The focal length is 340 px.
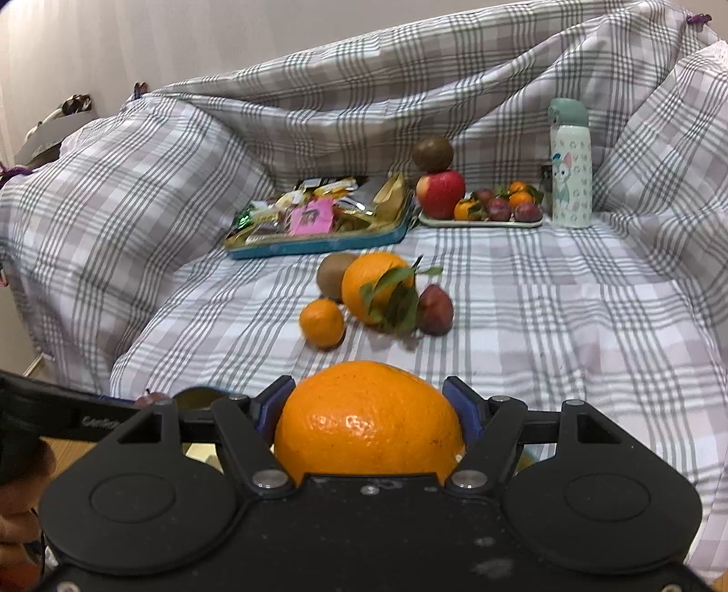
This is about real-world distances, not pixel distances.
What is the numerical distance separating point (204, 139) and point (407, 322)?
0.55 metres

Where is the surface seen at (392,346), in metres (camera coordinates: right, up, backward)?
(0.018, -0.043, -0.307)

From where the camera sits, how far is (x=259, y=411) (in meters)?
0.10

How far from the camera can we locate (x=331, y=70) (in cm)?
47.8

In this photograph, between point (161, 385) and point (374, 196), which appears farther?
point (374, 196)

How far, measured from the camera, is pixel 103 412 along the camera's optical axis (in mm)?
112

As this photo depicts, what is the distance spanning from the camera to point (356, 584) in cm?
3.4

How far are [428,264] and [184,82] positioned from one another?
63.8cm

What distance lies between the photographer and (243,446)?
0.217 ft

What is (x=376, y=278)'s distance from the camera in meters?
0.29

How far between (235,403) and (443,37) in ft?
1.85

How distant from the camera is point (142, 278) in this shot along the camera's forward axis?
440 millimetres

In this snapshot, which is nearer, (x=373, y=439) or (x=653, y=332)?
(x=373, y=439)

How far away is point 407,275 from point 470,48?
44.1 cm

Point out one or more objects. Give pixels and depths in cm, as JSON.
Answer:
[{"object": "pale bottle", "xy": [571, 169], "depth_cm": 39.4}, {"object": "apple", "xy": [440, 194], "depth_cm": 47.4}, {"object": "small plate", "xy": [480, 223], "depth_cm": 45.6}]

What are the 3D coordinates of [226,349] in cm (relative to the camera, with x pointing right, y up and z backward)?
(-15.8, -5.4, -34.1)

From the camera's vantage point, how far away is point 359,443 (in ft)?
0.29

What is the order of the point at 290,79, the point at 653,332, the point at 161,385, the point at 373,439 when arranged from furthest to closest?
the point at 290,79 → the point at 161,385 → the point at 653,332 → the point at 373,439
